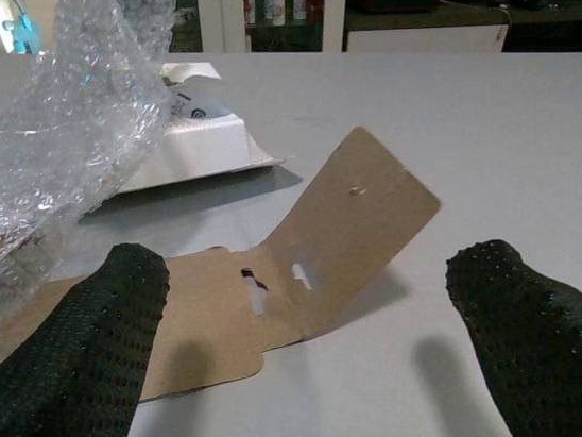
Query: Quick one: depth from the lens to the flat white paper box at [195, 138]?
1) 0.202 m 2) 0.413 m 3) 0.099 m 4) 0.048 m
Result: 1
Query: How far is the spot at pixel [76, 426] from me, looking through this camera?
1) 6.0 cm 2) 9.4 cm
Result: 1
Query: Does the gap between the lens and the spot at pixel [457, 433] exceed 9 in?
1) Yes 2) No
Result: 2
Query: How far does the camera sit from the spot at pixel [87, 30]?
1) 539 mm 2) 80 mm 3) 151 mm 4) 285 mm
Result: 3
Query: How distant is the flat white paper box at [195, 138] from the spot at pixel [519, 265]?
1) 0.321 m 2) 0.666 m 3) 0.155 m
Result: 3
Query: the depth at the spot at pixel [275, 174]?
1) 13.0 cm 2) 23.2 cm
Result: 2
